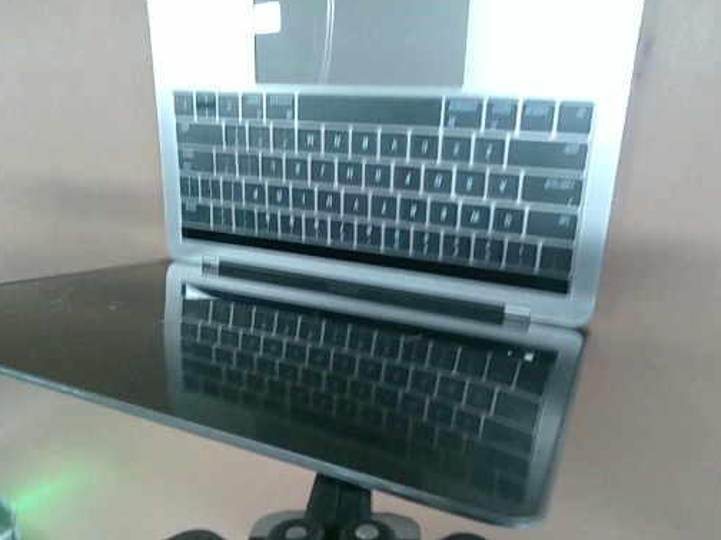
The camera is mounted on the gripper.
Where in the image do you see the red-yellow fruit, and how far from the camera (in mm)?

This photo doesn't show any red-yellow fruit.

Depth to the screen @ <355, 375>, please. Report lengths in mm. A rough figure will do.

Approximately 205mm.

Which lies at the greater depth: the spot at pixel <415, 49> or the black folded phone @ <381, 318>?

I don't see a black folded phone.

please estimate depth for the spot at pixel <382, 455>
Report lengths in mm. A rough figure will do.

I'd say 142mm.

